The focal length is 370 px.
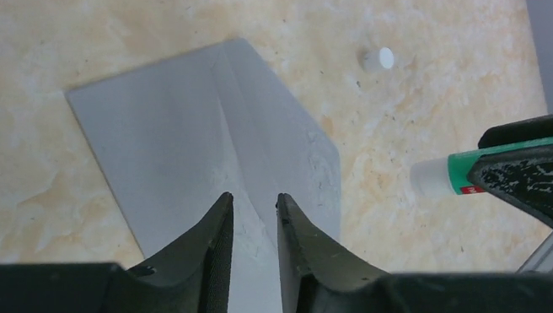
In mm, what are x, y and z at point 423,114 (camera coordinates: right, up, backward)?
(156, 45, -396)

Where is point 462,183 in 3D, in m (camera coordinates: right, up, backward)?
(0.082, -0.012, -0.165)

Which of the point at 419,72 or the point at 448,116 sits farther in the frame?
the point at 448,116

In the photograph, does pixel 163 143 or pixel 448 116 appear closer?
pixel 163 143

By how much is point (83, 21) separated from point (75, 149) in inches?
3.07

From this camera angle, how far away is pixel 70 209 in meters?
0.205

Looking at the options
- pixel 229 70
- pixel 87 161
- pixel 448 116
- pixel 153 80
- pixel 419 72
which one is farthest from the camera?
pixel 448 116

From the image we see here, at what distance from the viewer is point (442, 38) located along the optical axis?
1.380ft

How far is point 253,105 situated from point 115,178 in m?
0.112

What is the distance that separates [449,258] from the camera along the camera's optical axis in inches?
16.28

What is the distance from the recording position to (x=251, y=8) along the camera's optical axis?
0.918 feet

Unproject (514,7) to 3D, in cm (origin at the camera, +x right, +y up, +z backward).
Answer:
(33.2, 20.9, -52.3)

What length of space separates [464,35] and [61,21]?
17.04 inches

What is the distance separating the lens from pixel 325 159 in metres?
0.314

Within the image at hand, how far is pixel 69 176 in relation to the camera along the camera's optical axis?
0.673 ft

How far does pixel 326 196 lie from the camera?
0.309m

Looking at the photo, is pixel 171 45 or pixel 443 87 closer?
pixel 171 45

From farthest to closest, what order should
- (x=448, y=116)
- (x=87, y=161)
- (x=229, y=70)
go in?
(x=448, y=116) → (x=229, y=70) → (x=87, y=161)

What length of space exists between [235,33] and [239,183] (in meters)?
0.112

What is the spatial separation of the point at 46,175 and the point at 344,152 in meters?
0.231

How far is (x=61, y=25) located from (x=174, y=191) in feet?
0.398

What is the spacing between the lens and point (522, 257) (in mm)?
507

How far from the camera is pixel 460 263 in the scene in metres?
0.426
